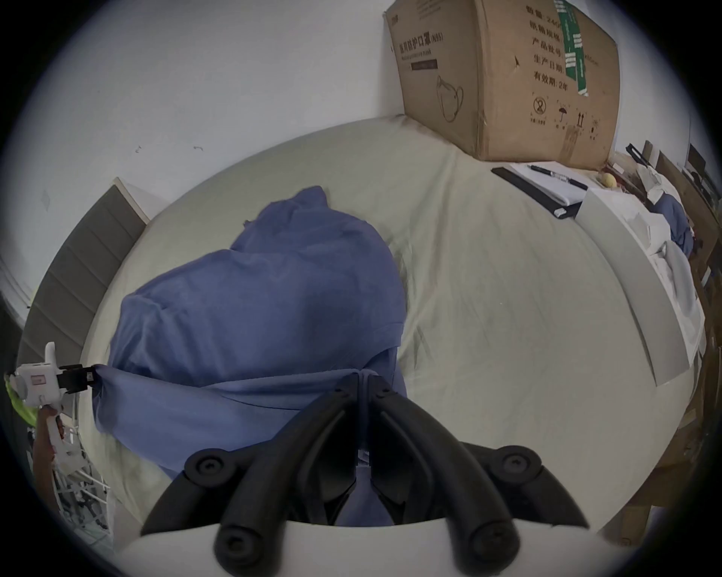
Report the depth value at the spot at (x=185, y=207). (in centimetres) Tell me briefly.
58.3 cm from the camera.
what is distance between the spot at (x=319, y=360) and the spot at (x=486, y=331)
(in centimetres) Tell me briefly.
I'd say 14.4 cm.
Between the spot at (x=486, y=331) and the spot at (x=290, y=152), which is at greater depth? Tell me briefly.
That's the spot at (x=290, y=152).
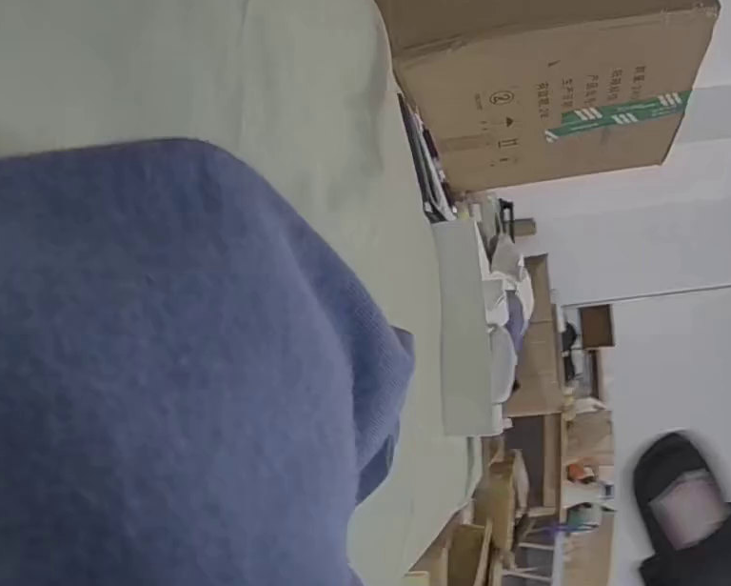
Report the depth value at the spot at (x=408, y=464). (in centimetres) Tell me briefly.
46.9 cm from the camera.
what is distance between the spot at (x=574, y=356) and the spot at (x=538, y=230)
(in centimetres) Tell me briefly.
I'd say 70.2 cm.
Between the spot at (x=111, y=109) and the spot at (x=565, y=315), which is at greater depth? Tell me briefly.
That's the spot at (x=565, y=315).
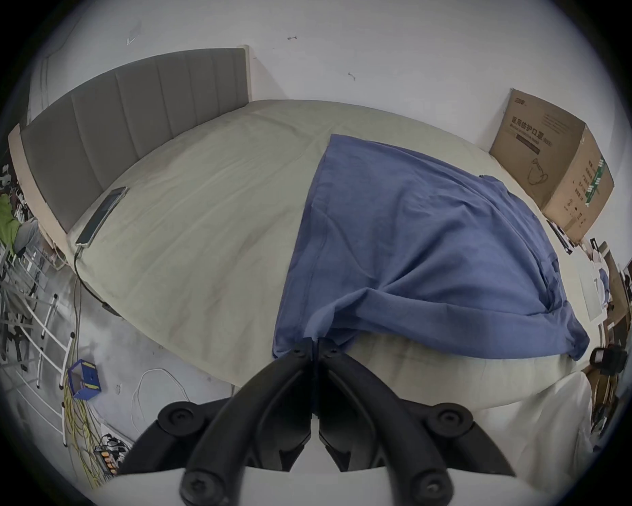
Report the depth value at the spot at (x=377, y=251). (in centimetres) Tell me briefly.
19.7 cm from the camera.
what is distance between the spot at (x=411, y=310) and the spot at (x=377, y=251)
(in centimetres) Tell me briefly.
I'd say 8.0 cm.
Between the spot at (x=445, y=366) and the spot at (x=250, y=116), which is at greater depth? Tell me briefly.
That's the spot at (x=250, y=116).
